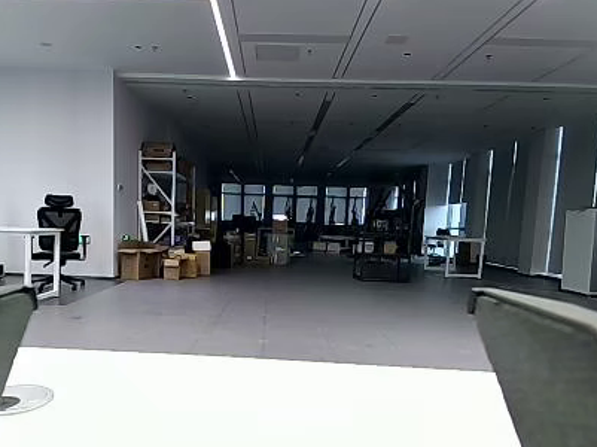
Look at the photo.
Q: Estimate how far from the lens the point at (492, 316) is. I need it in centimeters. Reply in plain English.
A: The distance between the lens and the point at (492, 316) is 9.0 cm.
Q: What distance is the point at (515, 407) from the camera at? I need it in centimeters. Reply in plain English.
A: The z-distance from the camera to the point at (515, 407) is 8.2 cm.
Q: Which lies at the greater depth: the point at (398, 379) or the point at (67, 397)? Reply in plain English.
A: For the point at (398, 379) versus the point at (67, 397), the deeper object is the point at (398, 379).
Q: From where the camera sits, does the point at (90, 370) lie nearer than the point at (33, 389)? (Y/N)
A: N
